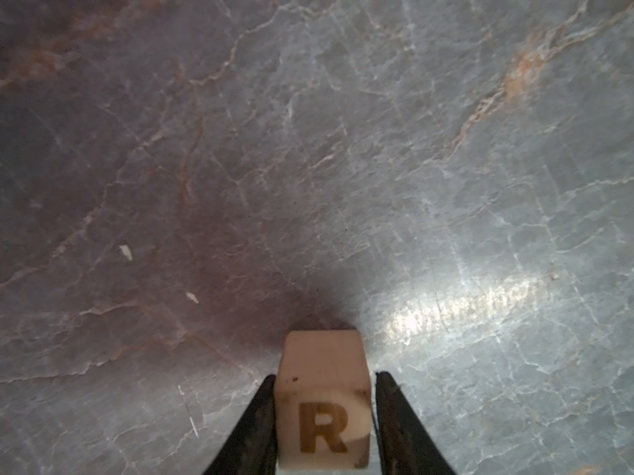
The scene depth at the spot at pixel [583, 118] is 3.5 in.
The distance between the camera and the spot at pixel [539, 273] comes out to 4.0 in.
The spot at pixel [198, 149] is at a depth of 3.8 in.
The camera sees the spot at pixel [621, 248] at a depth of 3.9 in.
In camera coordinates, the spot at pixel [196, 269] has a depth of 4.2 in.
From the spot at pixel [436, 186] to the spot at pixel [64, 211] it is 5.4 in.
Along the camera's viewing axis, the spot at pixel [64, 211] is 4.0 in out.
